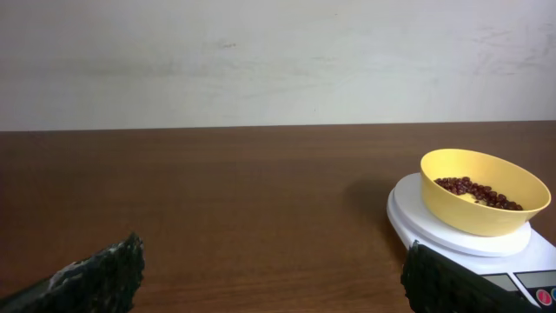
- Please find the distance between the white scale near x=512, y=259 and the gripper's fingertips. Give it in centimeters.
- 31.3 centimetres.
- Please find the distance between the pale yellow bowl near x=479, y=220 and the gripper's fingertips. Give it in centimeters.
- 26.8 centimetres.
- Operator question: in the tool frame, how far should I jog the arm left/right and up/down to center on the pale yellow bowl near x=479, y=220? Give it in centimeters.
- Right 19.7 centimetres; down 10.4 centimetres.
